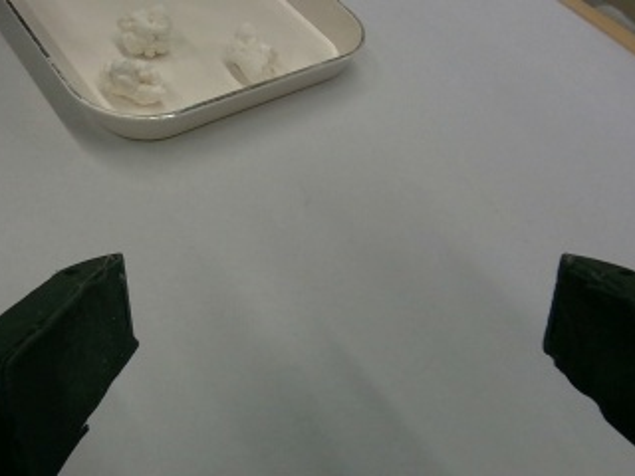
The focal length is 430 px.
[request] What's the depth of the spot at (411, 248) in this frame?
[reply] The spot at (411, 248) appears at a camera distance of 17.9 centimeters.
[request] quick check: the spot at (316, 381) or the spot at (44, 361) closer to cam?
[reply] Out of the spot at (316, 381) and the spot at (44, 361), closest to the camera is the spot at (44, 361).
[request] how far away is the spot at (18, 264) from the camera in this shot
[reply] In camera coordinates, the spot at (18, 264) has a depth of 13.4 centimeters.
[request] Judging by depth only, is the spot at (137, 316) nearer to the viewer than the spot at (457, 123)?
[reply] yep
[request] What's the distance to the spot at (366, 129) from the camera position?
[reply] In camera coordinates, the spot at (366, 129) has a depth of 21.2 centimeters.
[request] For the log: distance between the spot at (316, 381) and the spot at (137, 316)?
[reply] In the real scene, the spot at (316, 381) and the spot at (137, 316) are separated by 6.1 centimeters, point to point.
